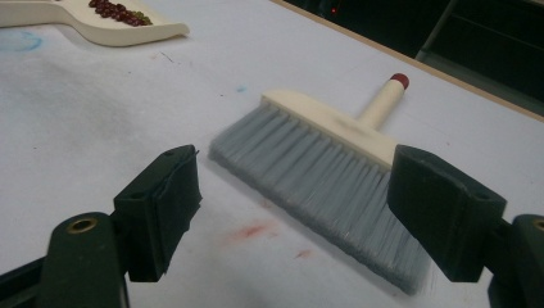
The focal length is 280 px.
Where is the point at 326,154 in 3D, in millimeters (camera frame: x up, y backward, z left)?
(-1, -198, -39)

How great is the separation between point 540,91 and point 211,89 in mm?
1697

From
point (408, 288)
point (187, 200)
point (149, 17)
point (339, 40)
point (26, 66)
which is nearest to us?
point (187, 200)

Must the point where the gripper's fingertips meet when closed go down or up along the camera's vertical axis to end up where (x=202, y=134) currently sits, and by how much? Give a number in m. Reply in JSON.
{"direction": "up", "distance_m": 0.021}

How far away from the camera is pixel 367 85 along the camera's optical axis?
33.1 cm

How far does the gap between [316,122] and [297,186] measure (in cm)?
5.9

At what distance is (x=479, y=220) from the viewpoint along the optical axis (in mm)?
67

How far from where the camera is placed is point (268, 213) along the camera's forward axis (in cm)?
17.1

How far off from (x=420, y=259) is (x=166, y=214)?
5.76 inches

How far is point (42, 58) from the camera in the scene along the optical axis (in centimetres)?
23.7

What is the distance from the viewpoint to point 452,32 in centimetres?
138.0

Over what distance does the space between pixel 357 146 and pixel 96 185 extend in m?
0.169

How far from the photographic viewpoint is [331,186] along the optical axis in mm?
179

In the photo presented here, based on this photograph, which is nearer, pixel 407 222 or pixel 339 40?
pixel 407 222

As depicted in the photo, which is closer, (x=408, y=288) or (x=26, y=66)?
(x=408, y=288)

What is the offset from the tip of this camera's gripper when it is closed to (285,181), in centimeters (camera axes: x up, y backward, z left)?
(-1.1, -6.3, 0.0)

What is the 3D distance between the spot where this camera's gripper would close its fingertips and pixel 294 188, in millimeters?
62

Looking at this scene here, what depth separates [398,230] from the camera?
0.544ft

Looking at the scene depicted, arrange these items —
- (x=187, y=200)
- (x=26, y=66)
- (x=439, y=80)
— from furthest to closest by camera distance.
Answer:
(x=439, y=80), (x=26, y=66), (x=187, y=200)

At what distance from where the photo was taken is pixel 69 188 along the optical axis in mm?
155

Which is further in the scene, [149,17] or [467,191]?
[149,17]

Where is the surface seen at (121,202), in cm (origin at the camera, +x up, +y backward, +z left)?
(-1.1, -6.5, 3.5)

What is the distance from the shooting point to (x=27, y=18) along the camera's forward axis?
266mm

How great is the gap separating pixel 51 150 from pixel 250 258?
139 mm

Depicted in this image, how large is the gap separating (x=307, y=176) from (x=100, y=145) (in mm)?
136

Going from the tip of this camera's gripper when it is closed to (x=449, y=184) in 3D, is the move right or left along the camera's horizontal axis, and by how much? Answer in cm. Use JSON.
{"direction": "right", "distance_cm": 3.8}

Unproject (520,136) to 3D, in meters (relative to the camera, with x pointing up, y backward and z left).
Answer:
(0.019, -0.315, -0.283)
